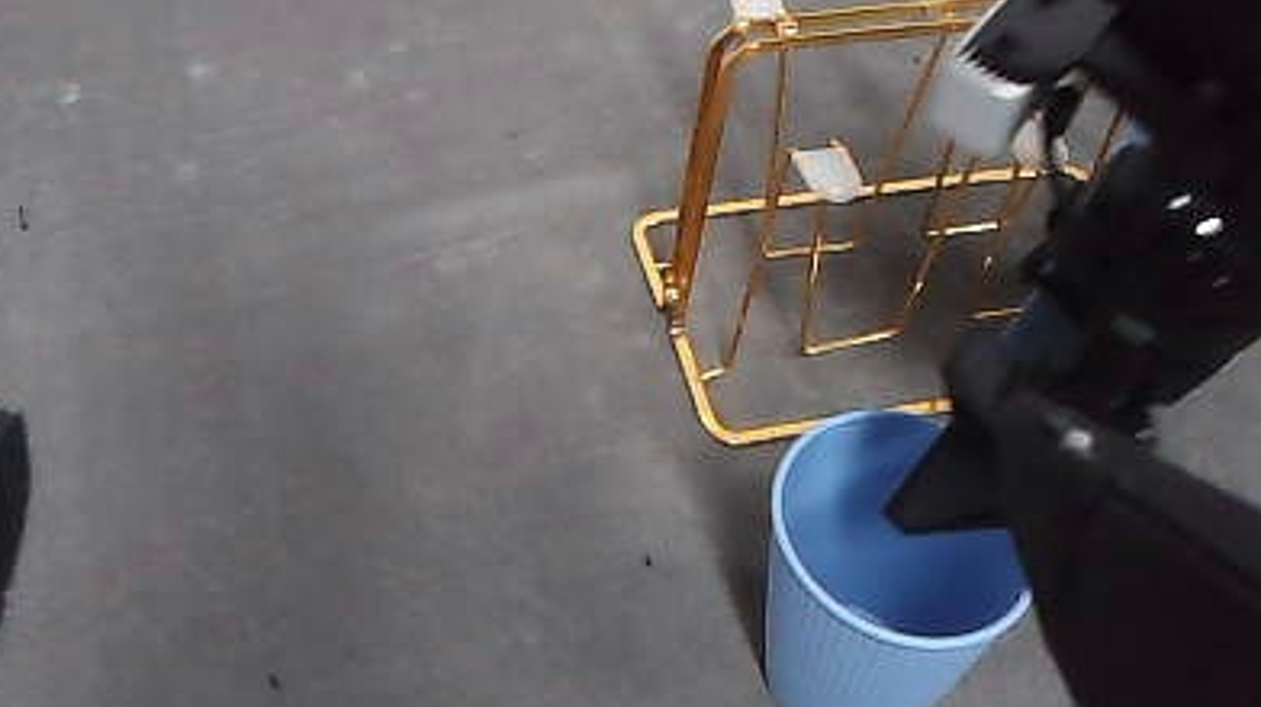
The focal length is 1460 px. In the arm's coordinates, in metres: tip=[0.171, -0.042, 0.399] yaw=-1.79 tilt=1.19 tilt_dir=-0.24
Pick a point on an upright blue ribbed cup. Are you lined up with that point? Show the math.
Upright blue ribbed cup: pixel (889, 589)
Going straight down, the gripper lands: below the image
Error right in the image ≈ 0.150 m
Error up in the image ≈ 0.201 m
Image right, in the arm's axes = (cos(yaw), sin(yaw)) = (cos(-1.79), sin(-1.79)) = (-0.217, -0.976)
Image up, in the arm's axes = (-sin(yaw), cos(yaw)) = (0.976, -0.217)
Move = error right * image right + error up * image up = 0.150 * (-0.217, -0.976) + 0.201 * (0.976, -0.217) = (0.164, -0.190) m
Goal = tip + move = (0.171, -0.042) + (0.164, -0.190) = (0.335, -0.232) m
Distance to move = sqrt(0.164^2 + (-0.190)^2) = 0.251 m
Lined up (within 0.02 m)? 0.251 >= 0.02, so no
